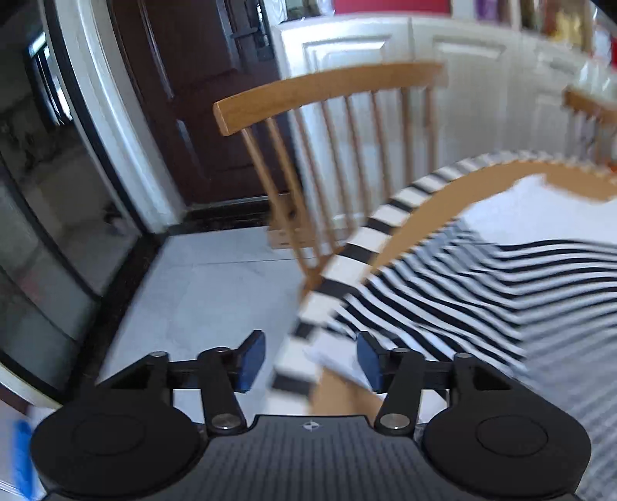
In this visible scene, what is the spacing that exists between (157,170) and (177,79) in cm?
63.0

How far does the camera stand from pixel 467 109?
0.84 meters

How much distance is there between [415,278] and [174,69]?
1.70m

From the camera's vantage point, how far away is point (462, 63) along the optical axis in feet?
2.35

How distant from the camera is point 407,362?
90mm

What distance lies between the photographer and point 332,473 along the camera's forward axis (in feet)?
0.14

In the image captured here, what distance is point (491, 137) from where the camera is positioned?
89.7cm

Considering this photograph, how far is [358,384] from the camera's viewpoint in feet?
0.60

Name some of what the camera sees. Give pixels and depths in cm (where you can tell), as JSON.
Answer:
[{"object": "dark door", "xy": [201, 96], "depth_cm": 133.7}, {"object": "black-and-white striped shirt", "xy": [481, 285], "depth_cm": 23.5}, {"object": "round brown table", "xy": [431, 215], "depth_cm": 30.3}, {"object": "wooden spindle-back chair", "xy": [328, 127]}]

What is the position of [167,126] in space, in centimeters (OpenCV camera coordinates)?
(-90.4, -87.0, 148.2)

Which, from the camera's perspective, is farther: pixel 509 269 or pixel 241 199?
pixel 241 199

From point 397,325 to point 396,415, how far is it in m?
0.16

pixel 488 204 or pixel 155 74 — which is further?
pixel 155 74

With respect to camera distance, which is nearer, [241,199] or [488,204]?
[488,204]

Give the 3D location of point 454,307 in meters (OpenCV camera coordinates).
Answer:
(0.123, 0.035, 0.227)

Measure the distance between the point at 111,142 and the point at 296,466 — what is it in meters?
1.91

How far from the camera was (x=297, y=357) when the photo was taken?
19.8 centimetres

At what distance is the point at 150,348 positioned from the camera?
47.31 inches
